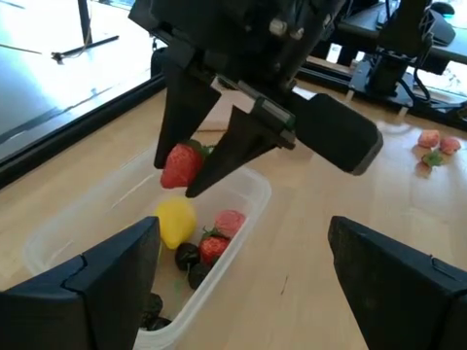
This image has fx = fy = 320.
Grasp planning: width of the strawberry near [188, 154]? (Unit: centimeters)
2.5 cm
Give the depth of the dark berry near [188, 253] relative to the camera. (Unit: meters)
0.286 m
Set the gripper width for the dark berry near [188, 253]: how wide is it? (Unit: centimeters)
2.2 cm
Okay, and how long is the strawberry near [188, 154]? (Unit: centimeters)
3.8 cm
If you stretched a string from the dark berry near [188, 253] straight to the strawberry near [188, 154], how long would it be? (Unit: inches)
4.2 in
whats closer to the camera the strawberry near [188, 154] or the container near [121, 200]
the strawberry
